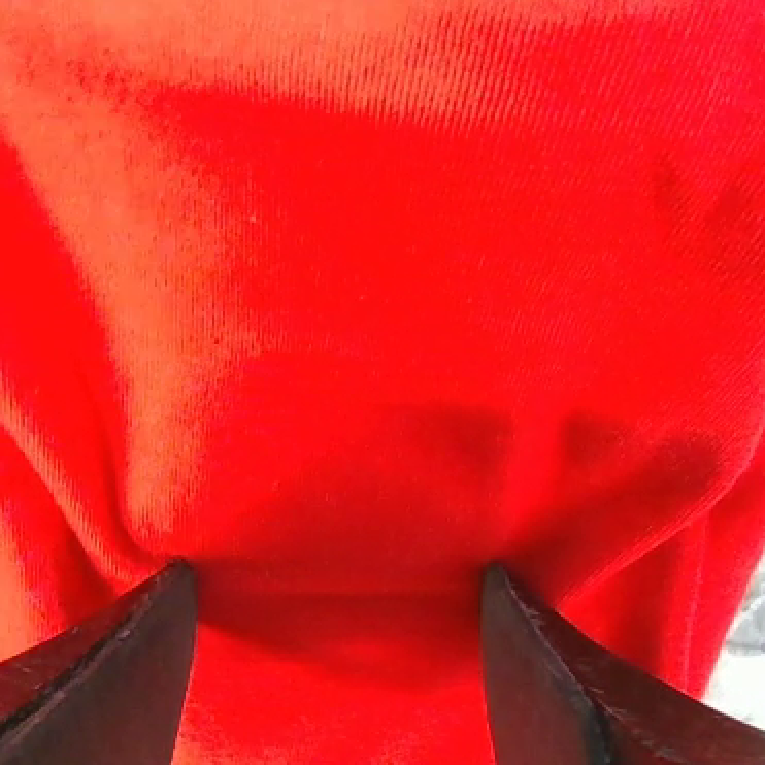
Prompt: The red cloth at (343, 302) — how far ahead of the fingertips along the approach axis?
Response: 0.014 m

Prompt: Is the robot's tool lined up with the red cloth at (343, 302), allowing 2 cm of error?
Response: no

